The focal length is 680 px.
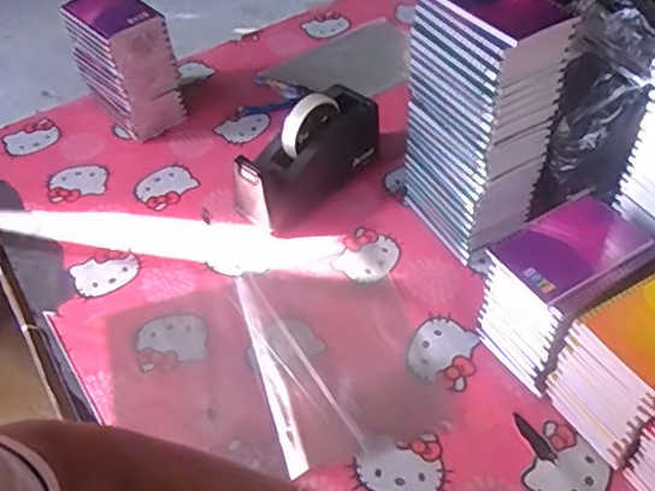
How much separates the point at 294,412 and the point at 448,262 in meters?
0.256

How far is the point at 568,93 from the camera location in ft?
2.339

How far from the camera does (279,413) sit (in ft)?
2.211

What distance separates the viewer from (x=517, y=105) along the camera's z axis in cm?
65.1

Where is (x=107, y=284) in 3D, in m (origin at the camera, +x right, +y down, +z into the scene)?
(-0.265, 0.047, 0.817)

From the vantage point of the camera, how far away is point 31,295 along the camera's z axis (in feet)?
2.664

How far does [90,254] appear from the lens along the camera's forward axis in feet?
2.762

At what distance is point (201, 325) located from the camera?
2.481ft

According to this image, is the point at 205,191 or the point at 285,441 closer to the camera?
the point at 285,441

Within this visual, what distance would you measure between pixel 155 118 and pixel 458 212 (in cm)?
49.6

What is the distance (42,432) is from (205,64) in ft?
2.709

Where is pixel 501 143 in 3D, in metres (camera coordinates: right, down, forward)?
(0.175, -0.102, 0.681)

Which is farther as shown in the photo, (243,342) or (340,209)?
(340,209)

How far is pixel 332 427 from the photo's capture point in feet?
2.265

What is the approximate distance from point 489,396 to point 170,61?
632 millimetres

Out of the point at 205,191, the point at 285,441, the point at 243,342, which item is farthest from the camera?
the point at 205,191

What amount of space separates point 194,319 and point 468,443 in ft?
1.068

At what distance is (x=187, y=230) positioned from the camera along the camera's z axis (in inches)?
33.93

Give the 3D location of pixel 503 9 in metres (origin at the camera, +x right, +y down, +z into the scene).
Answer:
(0.169, -0.227, 0.649)

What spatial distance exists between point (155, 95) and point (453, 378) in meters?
0.593

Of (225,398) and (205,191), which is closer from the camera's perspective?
(225,398)

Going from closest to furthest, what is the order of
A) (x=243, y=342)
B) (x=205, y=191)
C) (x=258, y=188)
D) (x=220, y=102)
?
(x=243, y=342) < (x=258, y=188) < (x=205, y=191) < (x=220, y=102)

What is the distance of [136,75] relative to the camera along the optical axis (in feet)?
3.085
